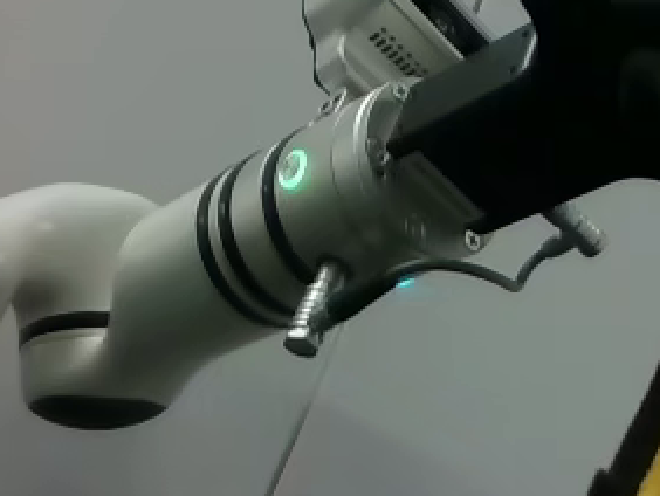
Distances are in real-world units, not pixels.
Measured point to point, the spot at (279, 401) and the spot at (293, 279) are 0.245 meters apart.
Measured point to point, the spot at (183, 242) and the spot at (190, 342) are 0.038 meters apart.
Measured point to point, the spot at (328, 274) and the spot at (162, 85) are 0.279 meters apart.
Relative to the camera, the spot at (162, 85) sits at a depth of 0.676 meters.
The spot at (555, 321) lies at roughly 0.710 meters from the camera.
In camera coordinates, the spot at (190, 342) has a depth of 0.474 meters.
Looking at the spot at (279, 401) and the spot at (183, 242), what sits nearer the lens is the spot at (183, 242).
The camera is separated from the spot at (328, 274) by 0.420 meters.
